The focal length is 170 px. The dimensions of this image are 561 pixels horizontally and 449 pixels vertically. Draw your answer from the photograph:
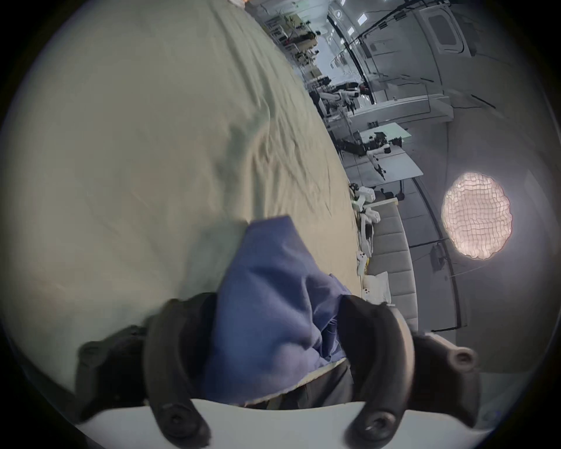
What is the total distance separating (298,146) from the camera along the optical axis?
0.993 feet

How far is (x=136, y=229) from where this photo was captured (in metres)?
0.065

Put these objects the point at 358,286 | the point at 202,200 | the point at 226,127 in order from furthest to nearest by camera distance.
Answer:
1. the point at 358,286
2. the point at 226,127
3. the point at 202,200

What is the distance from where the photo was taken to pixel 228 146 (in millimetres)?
138

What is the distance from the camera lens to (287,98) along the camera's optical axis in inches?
13.00

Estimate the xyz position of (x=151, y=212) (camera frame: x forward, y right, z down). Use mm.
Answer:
(74, -72, -7)

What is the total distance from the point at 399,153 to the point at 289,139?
3.895 m

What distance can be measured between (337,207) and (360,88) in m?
4.112

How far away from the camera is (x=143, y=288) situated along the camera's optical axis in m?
0.062

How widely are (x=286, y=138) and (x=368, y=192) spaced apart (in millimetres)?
956

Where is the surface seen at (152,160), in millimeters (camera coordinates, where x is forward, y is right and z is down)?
(76, -78, -40)

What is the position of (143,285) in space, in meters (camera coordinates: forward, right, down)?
(0.062, -0.070, 0.031)

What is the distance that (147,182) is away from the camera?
73mm

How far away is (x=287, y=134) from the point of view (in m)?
0.266

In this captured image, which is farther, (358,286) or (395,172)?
(395,172)

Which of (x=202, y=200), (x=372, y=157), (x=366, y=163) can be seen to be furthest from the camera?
(x=366, y=163)

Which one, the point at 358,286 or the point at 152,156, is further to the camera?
the point at 358,286

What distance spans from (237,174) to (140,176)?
0.280 ft

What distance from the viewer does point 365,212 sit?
1.196 meters

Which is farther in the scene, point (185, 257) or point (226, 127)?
point (226, 127)

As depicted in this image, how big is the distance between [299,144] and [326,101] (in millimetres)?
4100

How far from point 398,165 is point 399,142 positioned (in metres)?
0.599

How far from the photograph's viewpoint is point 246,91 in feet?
0.593
